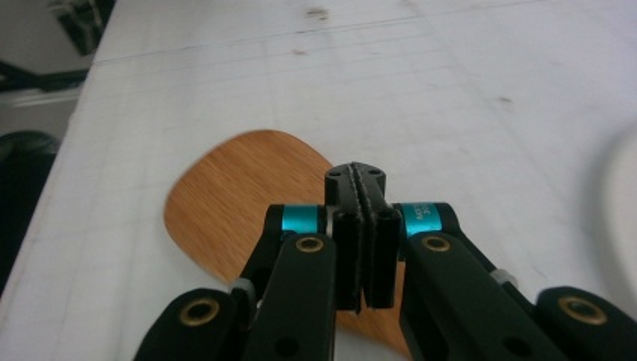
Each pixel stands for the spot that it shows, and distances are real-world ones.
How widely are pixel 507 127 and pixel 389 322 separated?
0.132 m

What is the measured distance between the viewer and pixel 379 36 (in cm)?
23.9

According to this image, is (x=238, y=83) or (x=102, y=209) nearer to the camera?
(x=102, y=209)

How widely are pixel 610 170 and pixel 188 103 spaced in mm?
226

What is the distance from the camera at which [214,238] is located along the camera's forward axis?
0.464ft

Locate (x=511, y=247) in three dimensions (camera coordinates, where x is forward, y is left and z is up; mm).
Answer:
(138, -82, -29)

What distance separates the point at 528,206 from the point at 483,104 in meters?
0.071

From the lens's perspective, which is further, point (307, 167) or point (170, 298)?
point (307, 167)

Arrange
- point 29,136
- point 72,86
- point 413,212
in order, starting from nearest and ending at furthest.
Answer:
point 413,212
point 29,136
point 72,86

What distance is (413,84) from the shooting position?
0.205m

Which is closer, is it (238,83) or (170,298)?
(170,298)

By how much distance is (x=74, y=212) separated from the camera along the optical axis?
0.508 feet

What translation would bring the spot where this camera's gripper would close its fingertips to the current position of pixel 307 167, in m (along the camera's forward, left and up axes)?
(0.052, 0.014, 0.013)

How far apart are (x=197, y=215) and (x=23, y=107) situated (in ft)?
4.698

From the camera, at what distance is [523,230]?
0.142m

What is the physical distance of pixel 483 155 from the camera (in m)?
0.169

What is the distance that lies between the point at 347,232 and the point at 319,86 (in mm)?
153

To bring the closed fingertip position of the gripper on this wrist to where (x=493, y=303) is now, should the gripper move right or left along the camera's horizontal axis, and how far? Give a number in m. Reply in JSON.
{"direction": "right", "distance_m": 0.018}

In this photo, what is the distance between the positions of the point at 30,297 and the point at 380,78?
20.8 cm

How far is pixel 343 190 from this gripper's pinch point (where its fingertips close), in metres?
0.031

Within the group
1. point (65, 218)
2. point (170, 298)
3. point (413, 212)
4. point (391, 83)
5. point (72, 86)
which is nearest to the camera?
point (413, 212)

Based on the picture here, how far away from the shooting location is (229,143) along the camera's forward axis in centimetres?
17.7

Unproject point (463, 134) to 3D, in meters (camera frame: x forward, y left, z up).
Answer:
(0.178, -0.079, 0.025)

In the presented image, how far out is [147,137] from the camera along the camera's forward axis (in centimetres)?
18.4

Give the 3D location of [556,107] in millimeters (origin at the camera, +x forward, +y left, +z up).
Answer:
(189, -139, 42)

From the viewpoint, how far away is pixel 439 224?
0.238 ft

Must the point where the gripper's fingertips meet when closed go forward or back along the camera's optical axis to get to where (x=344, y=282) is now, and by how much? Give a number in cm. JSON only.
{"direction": "back", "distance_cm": 3.9}
